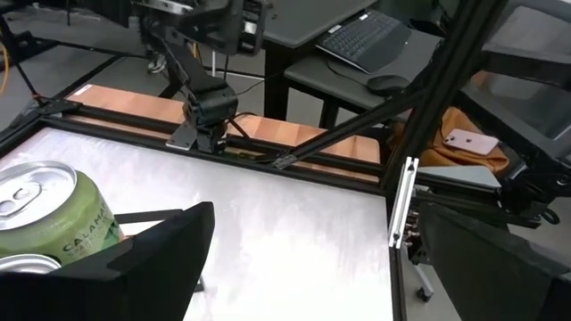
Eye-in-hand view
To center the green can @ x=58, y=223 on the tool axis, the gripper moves 145 mm to the left and 35 mm down.
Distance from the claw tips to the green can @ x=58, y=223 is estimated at 156 mm.
